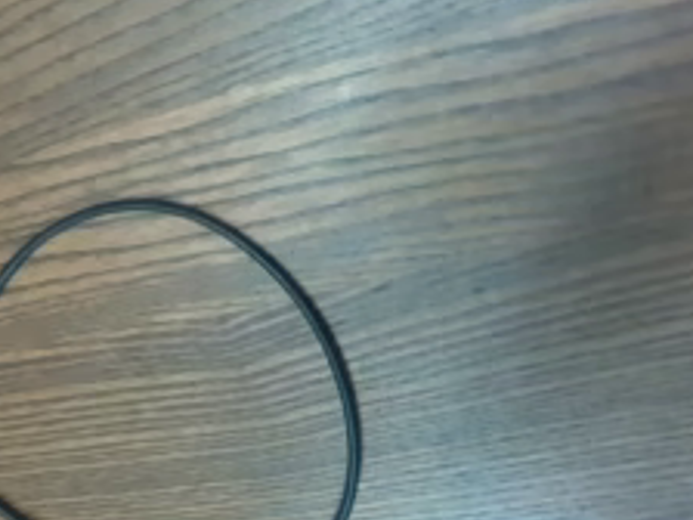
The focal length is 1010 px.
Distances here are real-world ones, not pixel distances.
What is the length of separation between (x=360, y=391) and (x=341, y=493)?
0.039m

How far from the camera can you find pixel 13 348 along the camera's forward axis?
36.8cm

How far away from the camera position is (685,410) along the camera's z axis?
1.091ft

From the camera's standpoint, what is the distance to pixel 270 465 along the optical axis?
361 millimetres

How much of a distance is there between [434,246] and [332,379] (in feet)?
0.187

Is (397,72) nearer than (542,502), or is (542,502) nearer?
(397,72)

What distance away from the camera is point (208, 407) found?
1.180ft

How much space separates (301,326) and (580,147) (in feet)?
0.335

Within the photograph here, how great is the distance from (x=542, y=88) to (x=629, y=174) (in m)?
0.035

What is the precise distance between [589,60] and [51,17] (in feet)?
0.558

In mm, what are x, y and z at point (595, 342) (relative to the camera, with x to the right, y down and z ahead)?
(72, 25, 331)

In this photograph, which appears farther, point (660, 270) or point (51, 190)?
point (51, 190)

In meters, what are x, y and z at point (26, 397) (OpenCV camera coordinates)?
(-0.122, 0.053, 0.372)

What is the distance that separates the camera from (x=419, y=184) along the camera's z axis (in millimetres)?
328

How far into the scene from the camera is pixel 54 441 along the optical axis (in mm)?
375

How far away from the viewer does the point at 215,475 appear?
366 mm

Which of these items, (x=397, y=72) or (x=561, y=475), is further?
(x=561, y=475)

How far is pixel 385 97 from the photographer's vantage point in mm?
323

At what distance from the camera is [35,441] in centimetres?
37.6

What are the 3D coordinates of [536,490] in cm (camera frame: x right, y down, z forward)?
(5.8, 7.4, 34.6)

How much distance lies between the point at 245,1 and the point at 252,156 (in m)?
0.050
